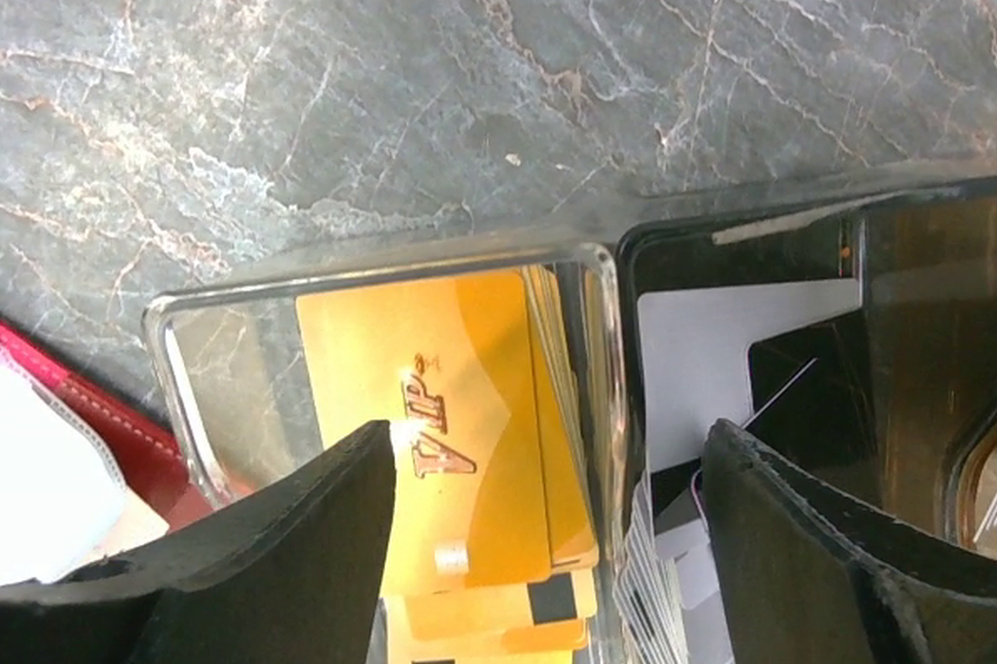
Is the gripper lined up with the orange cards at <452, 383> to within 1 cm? no
